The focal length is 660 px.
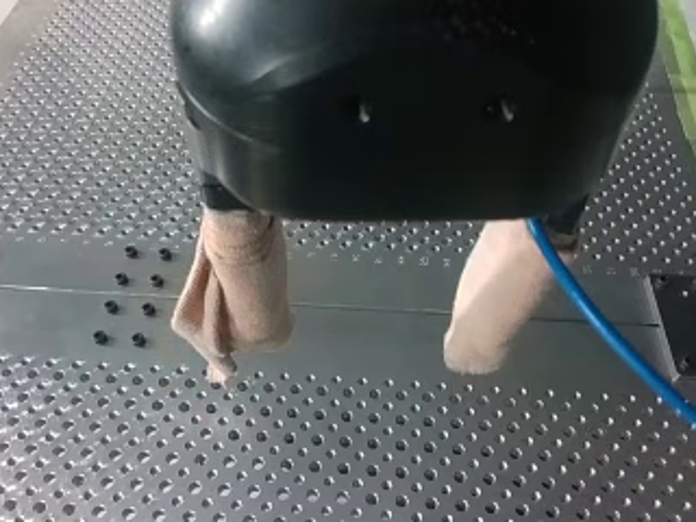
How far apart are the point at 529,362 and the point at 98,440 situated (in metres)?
0.33

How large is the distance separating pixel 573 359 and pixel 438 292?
4.67 inches

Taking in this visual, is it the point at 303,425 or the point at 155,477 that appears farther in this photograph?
the point at 303,425

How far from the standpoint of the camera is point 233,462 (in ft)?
1.51

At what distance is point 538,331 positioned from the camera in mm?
533

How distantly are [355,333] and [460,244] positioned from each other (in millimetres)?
136

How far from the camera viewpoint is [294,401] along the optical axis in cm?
48.8

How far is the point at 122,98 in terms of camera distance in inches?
28.50

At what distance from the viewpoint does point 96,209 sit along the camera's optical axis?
61.3 centimetres

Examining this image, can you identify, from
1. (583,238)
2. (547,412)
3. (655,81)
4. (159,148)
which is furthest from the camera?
(655,81)

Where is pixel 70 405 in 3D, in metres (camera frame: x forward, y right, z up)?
(0.482, -0.204, -0.106)

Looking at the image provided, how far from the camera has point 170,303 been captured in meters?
0.54

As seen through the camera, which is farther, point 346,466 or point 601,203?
point 601,203

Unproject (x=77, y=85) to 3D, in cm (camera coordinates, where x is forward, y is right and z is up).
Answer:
(73.6, -30.0, 19.4)

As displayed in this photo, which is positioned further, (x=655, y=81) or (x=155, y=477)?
(x=655, y=81)

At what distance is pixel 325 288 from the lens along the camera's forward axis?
21.98 inches

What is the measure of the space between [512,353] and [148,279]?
0.31 metres

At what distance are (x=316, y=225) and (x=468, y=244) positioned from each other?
13.9 cm

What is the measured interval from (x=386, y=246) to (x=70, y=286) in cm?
27.2

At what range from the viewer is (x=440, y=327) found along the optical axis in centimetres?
53.4

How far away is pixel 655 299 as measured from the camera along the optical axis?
552mm

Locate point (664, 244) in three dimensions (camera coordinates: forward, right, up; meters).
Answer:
(0.598, 0.283, 0.014)

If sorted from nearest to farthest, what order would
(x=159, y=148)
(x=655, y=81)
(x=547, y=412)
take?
(x=547, y=412) < (x=159, y=148) < (x=655, y=81)
